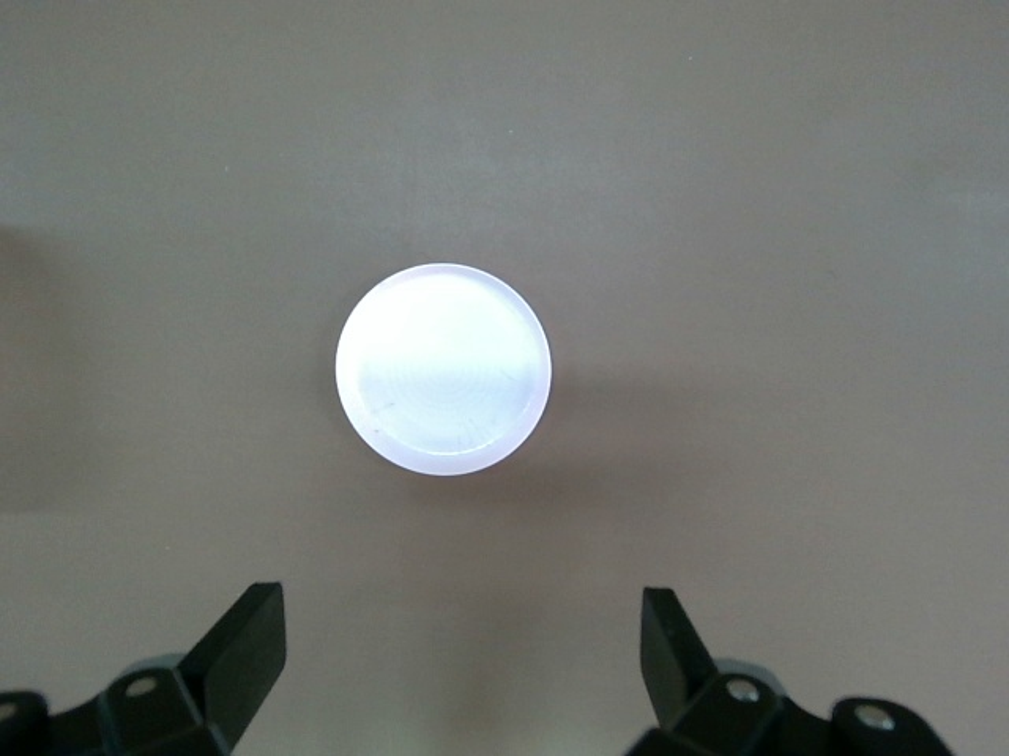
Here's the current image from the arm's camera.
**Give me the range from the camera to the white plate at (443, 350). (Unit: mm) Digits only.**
529

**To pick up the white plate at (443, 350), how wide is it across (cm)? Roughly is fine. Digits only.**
18

